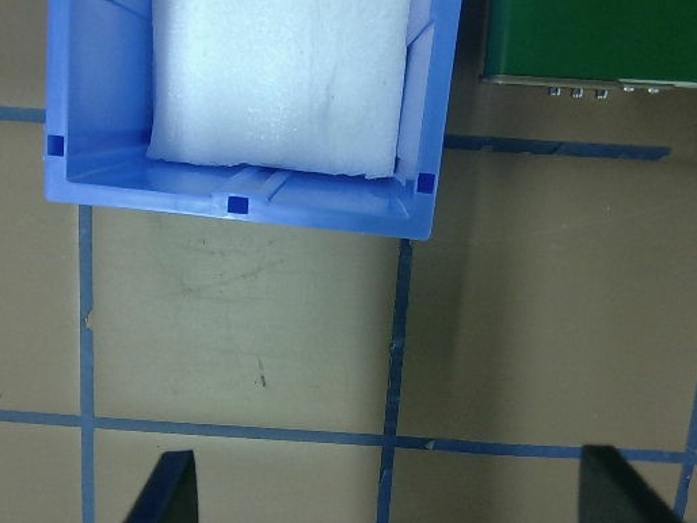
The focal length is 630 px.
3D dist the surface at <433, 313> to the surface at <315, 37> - 21.7 cm
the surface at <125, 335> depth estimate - 47.9 cm
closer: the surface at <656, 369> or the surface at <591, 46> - the surface at <591, 46>
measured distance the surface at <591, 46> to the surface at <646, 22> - 3.3 cm
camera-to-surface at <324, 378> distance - 48.9 cm
